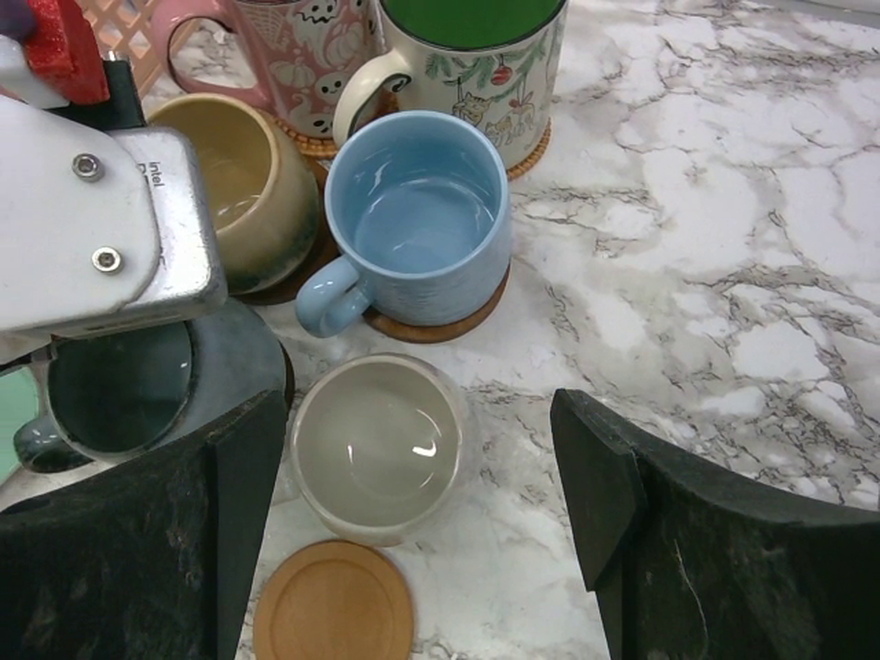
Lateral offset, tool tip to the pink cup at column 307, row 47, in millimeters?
63 millimetres to the left

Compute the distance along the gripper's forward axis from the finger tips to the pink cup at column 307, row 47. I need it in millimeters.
Approximately 224 millimetres

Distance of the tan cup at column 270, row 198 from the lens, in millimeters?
Approximately 269 millimetres

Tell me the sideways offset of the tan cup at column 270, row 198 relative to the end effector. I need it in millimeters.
77 millimetres to the left

